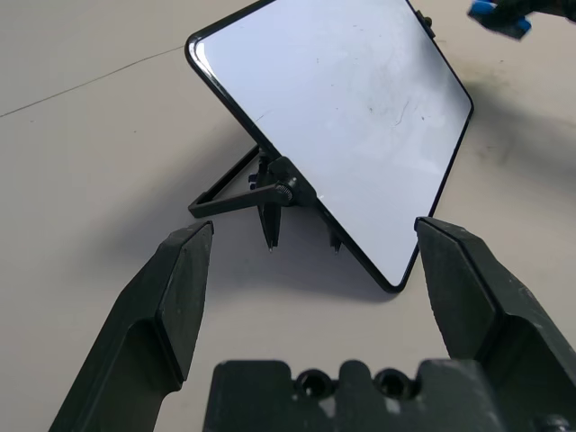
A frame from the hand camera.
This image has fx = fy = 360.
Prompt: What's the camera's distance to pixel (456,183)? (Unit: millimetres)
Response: The depth is 320 mm.

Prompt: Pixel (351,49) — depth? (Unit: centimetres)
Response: Roughly 28 cm.

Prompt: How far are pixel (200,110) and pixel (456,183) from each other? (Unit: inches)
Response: My estimate is 11 in.

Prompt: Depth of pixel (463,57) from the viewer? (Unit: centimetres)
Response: The depth is 51 cm.

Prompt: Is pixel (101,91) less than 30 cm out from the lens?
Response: No

